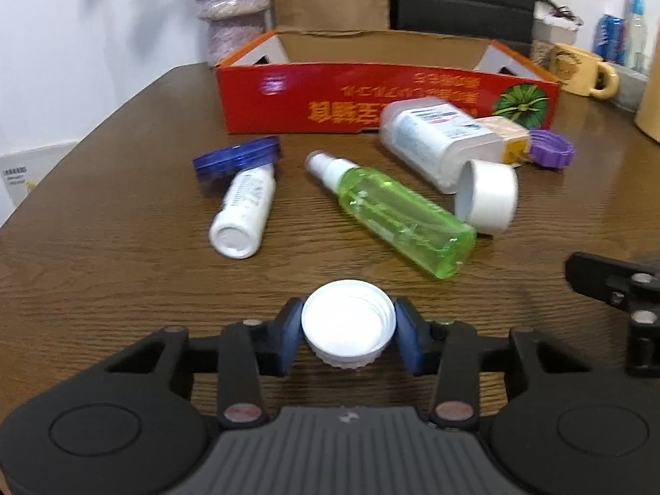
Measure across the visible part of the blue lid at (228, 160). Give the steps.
Real span: about 6.1 cm
Opposite edges: (194, 171), (279, 146)
Span in the image = sqrt((279 - 194)^2 + (171 - 146)^2) = 89 px
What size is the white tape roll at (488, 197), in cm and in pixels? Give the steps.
Real span: about 4.2 cm
Opposite edges: (479, 233), (493, 162)
Span in the image = sqrt((493 - 479)^2 + (233 - 162)^2) = 72 px
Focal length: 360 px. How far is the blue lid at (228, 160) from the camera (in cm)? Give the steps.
Distance = focal length * real span / span in the image = 360 * 6.1 / 89 = 24.7 cm
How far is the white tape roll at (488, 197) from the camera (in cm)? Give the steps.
Distance = focal length * real span / span in the image = 360 * 4.2 / 72 = 21.0 cm
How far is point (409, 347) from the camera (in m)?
0.114
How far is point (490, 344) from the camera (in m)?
0.095
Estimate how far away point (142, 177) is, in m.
0.280
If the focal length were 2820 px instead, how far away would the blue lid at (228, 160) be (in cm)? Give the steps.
Distance = focal length * real span / span in the image = 2820 * 6.1 / 89 = 193.3 cm
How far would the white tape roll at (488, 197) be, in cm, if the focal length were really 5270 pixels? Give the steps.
Distance = focal length * real span / span in the image = 5270 * 4.2 / 72 = 307.4 cm
